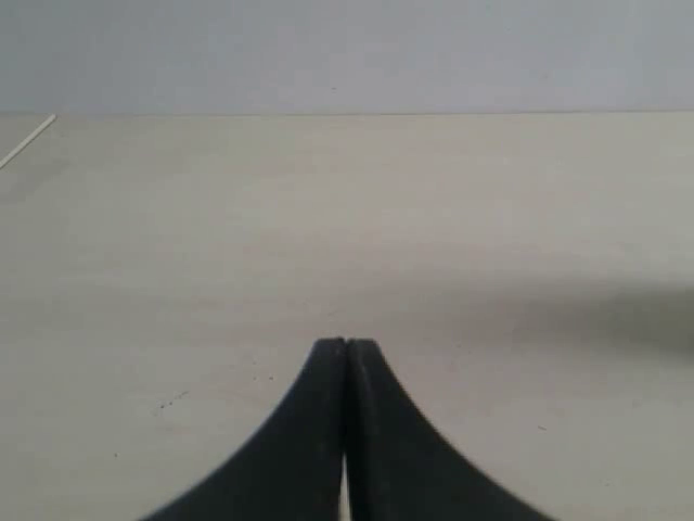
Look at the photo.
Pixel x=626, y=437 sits 29.7 cm from the camera.
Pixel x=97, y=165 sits 56.8 cm from the camera.
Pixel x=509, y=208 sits 48.7 cm from the camera.
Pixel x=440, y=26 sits 60.5 cm from the camera.
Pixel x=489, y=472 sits 28.1 cm from the camera.
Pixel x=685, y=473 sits 27.9 cm from the camera.
